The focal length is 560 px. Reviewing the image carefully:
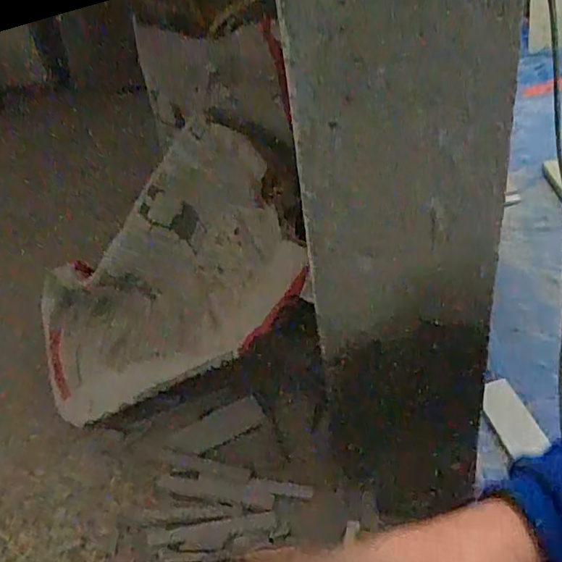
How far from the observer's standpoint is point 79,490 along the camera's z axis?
2.357 ft

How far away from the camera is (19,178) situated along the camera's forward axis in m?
0.779

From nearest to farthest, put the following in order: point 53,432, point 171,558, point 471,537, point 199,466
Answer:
point 471,537
point 171,558
point 199,466
point 53,432

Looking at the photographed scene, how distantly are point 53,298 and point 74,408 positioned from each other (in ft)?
0.525

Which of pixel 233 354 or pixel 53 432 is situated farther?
pixel 53 432

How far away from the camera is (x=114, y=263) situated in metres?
0.782

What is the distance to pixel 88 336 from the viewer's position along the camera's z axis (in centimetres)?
80.2

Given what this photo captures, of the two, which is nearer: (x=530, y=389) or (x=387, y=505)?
(x=387, y=505)

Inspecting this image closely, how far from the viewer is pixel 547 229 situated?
3.671ft

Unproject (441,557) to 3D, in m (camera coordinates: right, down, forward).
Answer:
(0.071, 0.123, 0.249)

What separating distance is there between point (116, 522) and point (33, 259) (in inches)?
16.11

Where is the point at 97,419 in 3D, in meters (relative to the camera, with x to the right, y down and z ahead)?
(-0.251, 0.190, 0.765)

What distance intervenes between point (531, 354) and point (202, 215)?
1.736ft

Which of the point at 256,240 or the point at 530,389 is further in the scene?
the point at 530,389

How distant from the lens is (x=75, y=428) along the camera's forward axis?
2.548ft

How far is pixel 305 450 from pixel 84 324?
363mm

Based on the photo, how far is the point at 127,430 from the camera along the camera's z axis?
765mm

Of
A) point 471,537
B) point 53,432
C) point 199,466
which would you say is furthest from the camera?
point 53,432

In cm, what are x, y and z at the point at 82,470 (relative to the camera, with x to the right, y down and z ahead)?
(-26.2, 25.0, 73.7)

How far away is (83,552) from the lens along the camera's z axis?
0.657 meters

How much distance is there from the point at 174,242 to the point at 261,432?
0.900ft

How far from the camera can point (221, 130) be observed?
645 millimetres

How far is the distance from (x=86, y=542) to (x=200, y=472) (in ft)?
0.500
